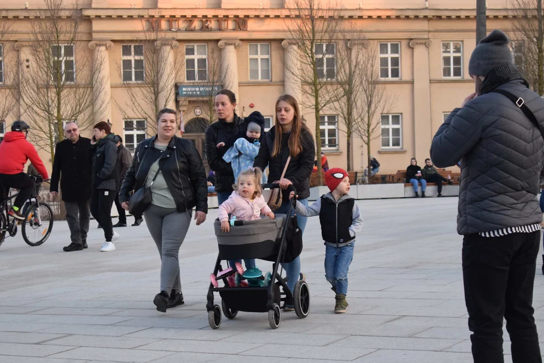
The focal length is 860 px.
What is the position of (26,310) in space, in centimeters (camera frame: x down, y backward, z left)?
(124, -825, 235)

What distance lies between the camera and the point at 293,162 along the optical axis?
25.2 feet

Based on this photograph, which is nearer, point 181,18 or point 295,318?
point 295,318

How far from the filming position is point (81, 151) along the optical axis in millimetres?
13997

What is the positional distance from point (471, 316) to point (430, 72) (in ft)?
152

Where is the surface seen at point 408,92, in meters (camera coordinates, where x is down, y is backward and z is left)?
(-5.09, -49.13, -7.76)

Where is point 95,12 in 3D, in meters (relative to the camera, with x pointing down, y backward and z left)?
(-8.88, -45.01, 9.25)

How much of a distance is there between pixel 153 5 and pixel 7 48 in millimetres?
7961

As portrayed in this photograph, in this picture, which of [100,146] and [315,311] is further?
[100,146]

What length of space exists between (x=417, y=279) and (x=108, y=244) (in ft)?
19.7

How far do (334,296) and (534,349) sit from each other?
4095 millimetres

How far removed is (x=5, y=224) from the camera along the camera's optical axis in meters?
14.3

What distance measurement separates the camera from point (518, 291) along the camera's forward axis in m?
4.37

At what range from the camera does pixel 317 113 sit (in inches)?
1600

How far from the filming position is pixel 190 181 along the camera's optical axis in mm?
8377

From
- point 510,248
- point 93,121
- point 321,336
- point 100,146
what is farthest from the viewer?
point 93,121

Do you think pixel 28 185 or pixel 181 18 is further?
pixel 181 18

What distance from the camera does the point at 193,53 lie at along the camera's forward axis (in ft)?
154

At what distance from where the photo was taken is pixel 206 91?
1802 inches

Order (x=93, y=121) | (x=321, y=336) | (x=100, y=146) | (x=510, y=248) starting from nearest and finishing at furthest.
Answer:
(x=510, y=248) → (x=321, y=336) → (x=100, y=146) → (x=93, y=121)

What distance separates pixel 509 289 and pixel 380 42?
45324 mm

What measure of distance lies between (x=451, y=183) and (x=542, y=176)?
31.7 m

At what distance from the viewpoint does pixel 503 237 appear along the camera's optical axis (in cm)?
426
